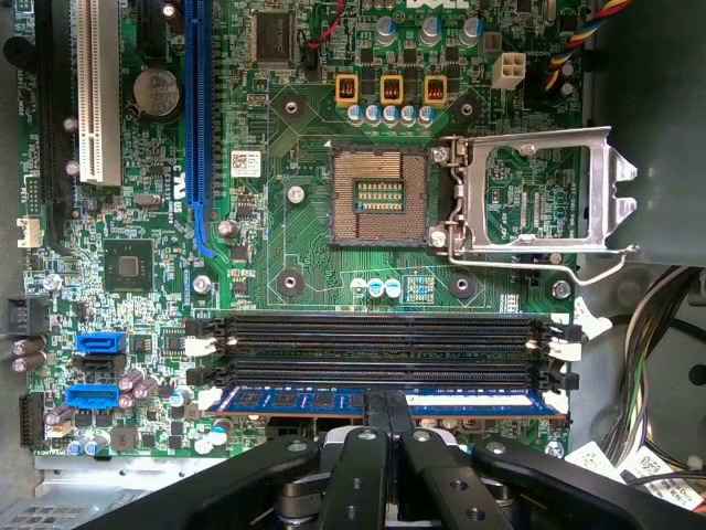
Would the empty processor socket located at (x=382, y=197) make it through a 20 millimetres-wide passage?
nope
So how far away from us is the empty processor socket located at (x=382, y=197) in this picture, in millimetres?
approx. 188 millimetres
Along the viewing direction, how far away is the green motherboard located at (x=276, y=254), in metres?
approx. 0.190 metres
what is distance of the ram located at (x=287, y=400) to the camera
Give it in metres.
approx. 0.174 metres
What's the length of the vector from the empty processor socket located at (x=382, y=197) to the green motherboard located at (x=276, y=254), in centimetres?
approx. 5.2 centimetres
